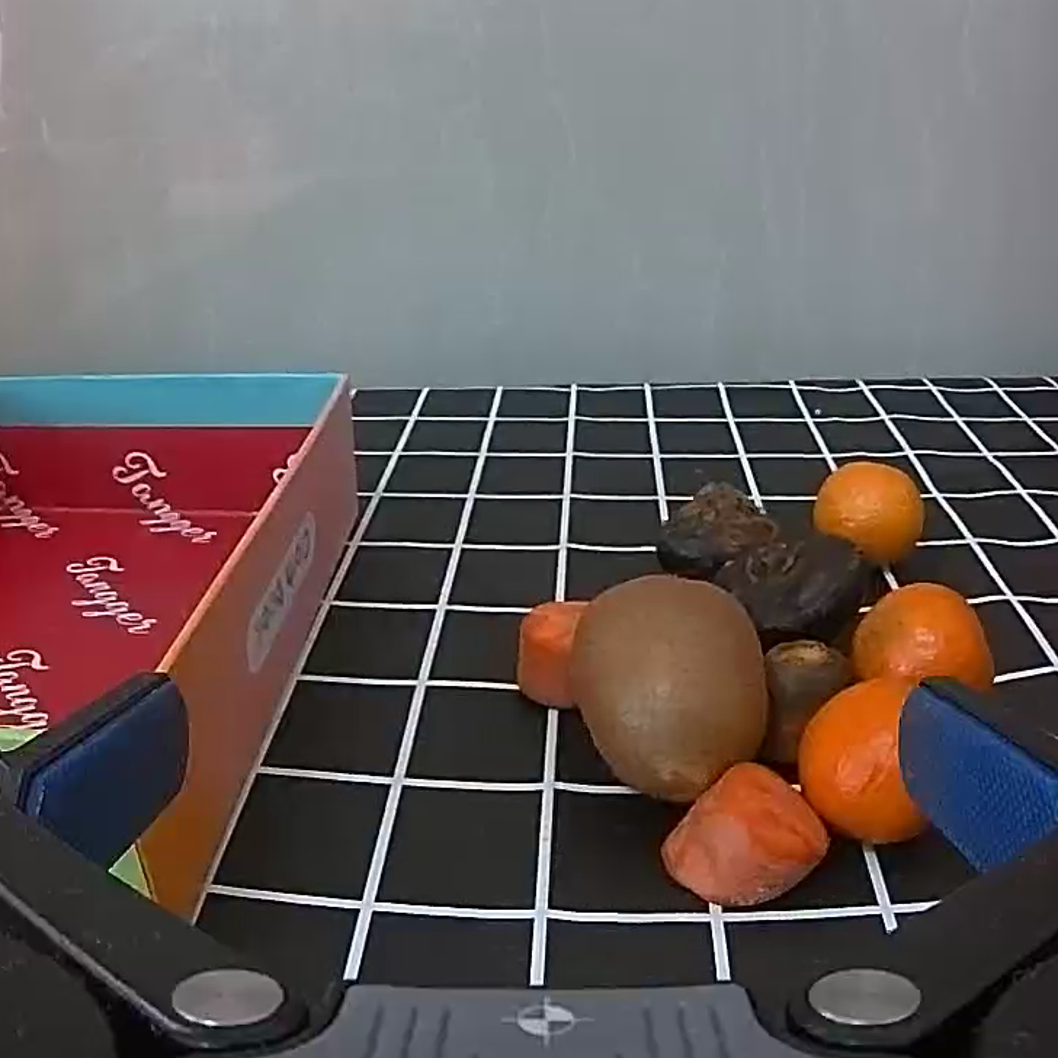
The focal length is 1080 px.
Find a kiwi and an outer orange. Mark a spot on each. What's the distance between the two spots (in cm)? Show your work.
Kiwi: pixel (664, 650), depth ≈ 25.7 cm
Outer orange: pixel (850, 775), depth ≈ 23.5 cm
Gap in the image plane ≈ 5.0 cm
Depth gap = 25.7 - 23.5 = 2.2 cm
Distance = √(gap in the image plane² + depth gap²) = √(5.0² + 2.2²) = 5.5 cm
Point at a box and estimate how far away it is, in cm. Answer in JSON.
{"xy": [26, 545], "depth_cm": 39.7}
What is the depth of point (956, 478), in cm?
45.8
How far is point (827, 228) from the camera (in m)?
0.60
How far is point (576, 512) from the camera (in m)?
0.44
